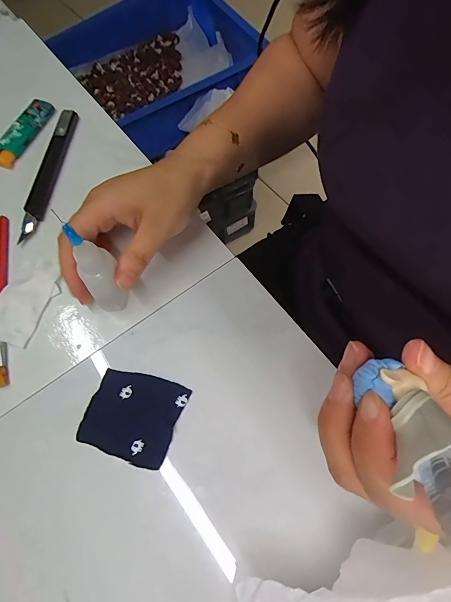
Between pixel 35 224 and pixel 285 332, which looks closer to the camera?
pixel 285 332

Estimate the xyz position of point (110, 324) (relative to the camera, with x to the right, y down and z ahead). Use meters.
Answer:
(-0.087, 0.018, 0.276)

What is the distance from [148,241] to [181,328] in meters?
0.07

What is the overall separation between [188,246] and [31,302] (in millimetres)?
128

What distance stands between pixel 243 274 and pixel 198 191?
7.2 cm

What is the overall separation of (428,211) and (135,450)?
26.1 centimetres

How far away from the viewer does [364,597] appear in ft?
0.54

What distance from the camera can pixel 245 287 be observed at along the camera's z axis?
287 millimetres

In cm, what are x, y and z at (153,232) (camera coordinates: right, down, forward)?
(-5.0, -4.7, 25.1)

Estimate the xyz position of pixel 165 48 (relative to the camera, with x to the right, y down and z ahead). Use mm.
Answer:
(-162, -687, 988)

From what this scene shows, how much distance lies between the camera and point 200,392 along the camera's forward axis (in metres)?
0.26

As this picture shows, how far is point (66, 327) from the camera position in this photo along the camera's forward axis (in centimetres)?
27.6

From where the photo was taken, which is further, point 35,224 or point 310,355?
point 35,224

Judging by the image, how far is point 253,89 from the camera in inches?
12.37

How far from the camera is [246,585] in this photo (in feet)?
0.57

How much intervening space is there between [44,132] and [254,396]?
1.015ft

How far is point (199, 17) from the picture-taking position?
0.96m

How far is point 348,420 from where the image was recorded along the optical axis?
0.472 ft

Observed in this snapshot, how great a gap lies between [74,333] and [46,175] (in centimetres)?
15.0

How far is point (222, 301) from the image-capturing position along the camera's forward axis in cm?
28.4

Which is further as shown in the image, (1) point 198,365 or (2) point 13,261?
(2) point 13,261

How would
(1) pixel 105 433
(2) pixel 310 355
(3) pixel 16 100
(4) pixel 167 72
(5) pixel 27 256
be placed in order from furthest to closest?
(4) pixel 167 72 > (3) pixel 16 100 > (5) pixel 27 256 > (2) pixel 310 355 > (1) pixel 105 433

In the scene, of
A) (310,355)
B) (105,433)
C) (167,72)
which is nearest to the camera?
(105,433)
